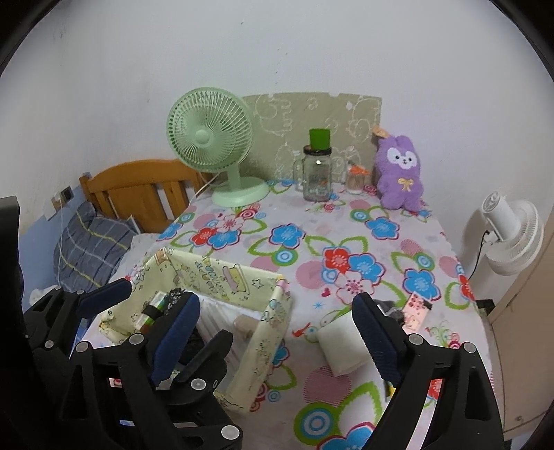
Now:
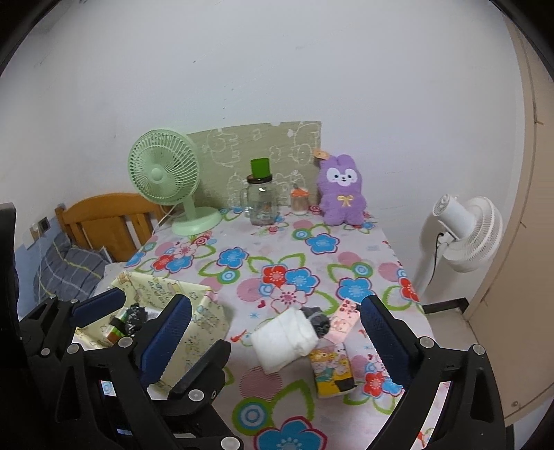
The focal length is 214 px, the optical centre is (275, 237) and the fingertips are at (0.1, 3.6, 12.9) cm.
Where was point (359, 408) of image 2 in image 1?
[422, 412]
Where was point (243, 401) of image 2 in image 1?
[307, 407]
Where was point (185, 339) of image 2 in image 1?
[257, 344]
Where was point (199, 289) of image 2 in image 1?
[267, 277]
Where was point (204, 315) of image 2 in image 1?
[276, 312]
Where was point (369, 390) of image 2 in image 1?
[432, 393]
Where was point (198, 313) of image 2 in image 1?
[271, 310]
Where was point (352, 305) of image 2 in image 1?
[420, 300]
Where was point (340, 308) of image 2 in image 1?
[409, 303]
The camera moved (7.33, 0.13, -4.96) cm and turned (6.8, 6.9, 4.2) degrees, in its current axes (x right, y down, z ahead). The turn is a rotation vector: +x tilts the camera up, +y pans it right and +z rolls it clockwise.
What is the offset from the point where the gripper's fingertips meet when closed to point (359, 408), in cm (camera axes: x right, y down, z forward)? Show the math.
Same point in image 1: (422, 412)
Lens distortion: too large to triangulate
Depth by eye ≈ 19.1 cm
Right of the camera ≈ 10.9 cm
Down from the camera ≈ 22.0 cm
Offset = (right, down, depth) - fingertips = (10.9, 22.0, 19.1) - (0.1, 3.6, 12.9) = (10.8, 18.4, 6.2) cm
If I closed now, would that point be between the fingertips? no
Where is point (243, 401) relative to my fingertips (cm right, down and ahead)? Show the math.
Same point in image 1: (307, 407)
Lens distortion: too large to triangulate
Depth by eye ≈ 21.7 cm
Right of the camera ≈ -4.2 cm
Down from the camera ≈ 21.7 cm
Offset = (right, down, depth) - fingertips = (-4.2, 21.7, 21.7) - (0.1, 3.6, 12.9) = (-4.3, 18.1, 8.8) cm
If I closed now, would that point be between the fingertips? no
